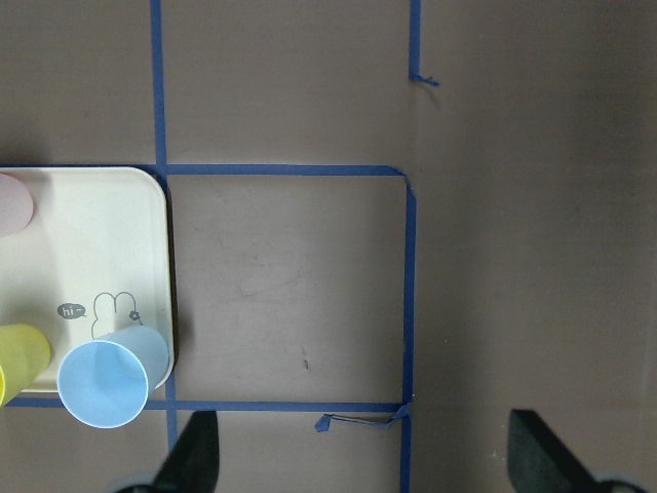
how much do we shift the wrist sideways to center the fingers on the blue cup
Answer in cm. Just the number. Positive means left.
Answer:
22.7
